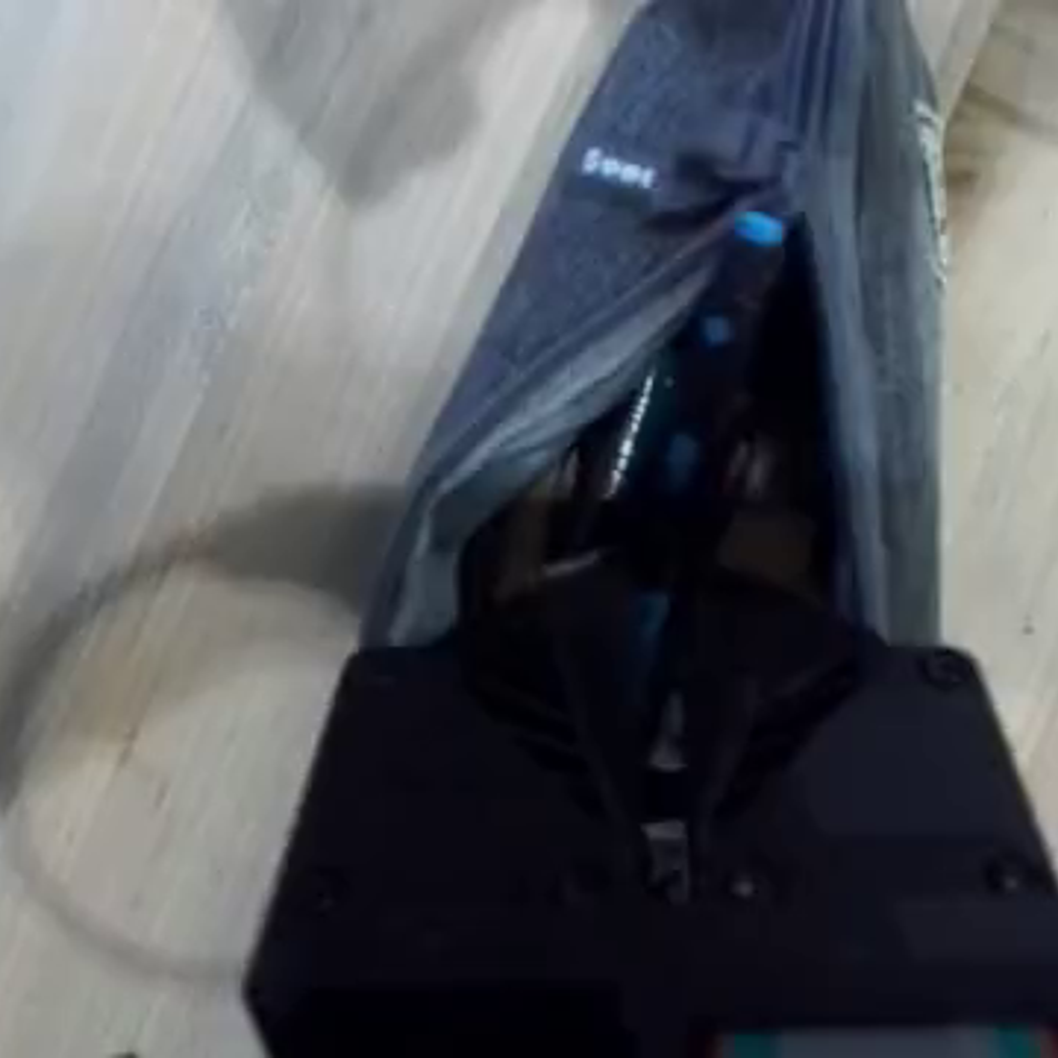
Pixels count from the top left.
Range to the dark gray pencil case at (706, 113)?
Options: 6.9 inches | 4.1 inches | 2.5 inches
6.9 inches
